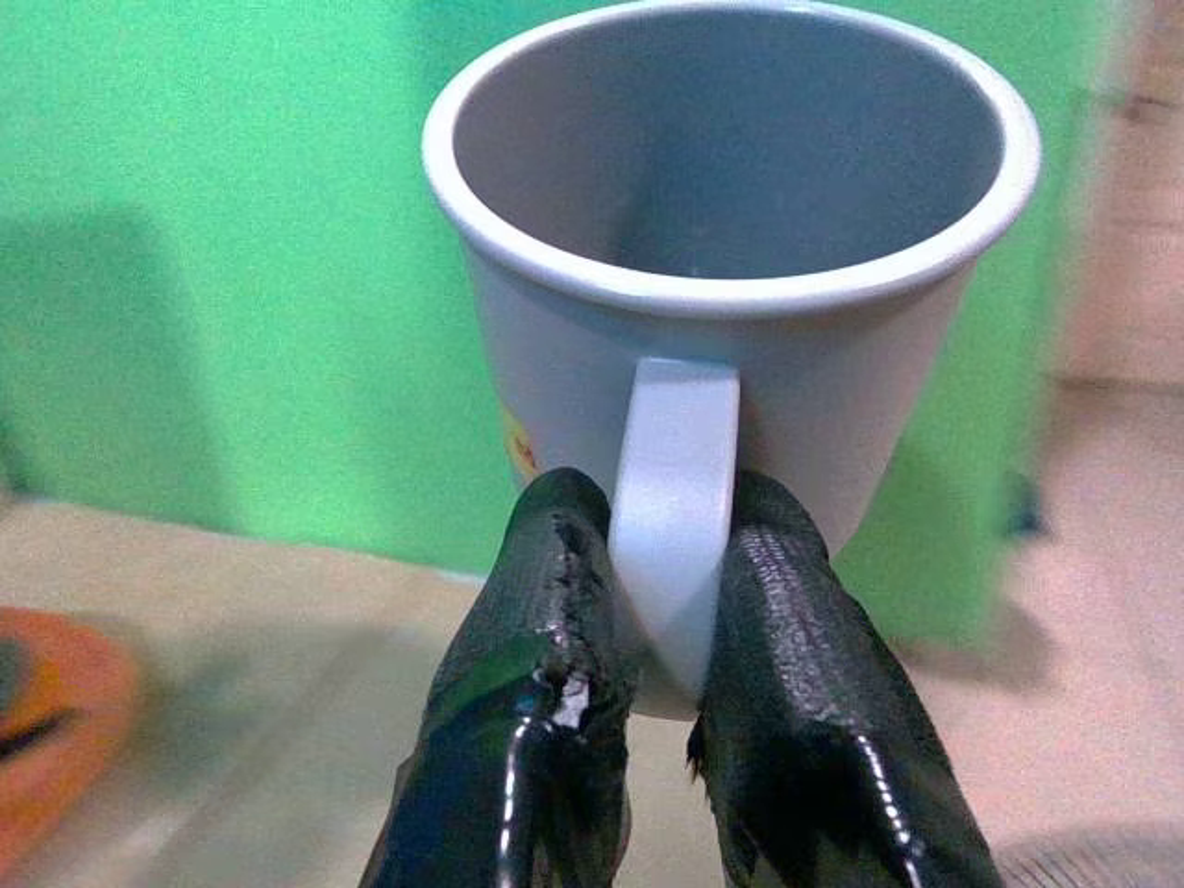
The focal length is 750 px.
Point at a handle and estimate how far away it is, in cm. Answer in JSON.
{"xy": [670, 500], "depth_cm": 7.5}
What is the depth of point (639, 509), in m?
0.07
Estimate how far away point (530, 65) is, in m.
0.13
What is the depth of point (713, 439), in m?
0.08
